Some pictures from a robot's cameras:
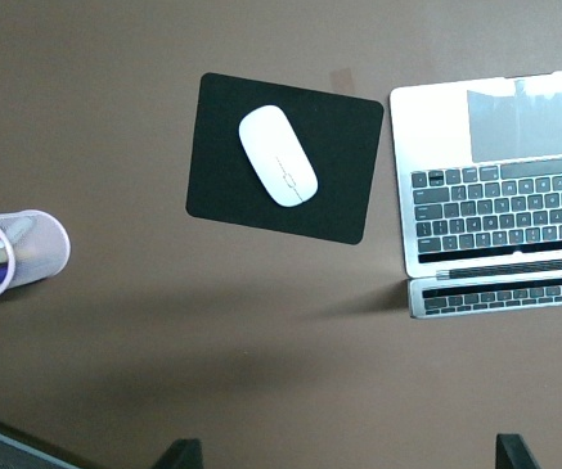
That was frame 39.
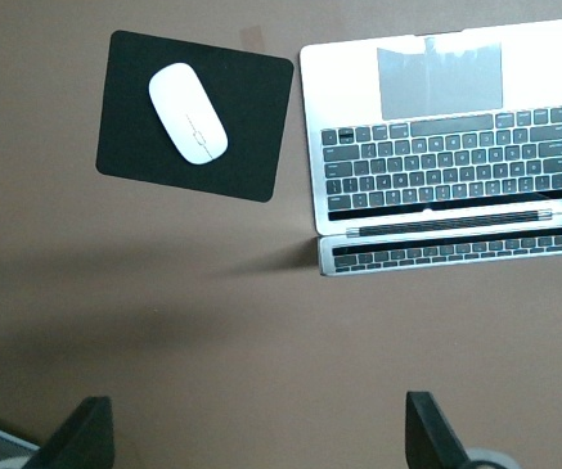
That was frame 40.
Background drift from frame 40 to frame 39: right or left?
Right
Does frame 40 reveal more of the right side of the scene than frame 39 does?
Yes
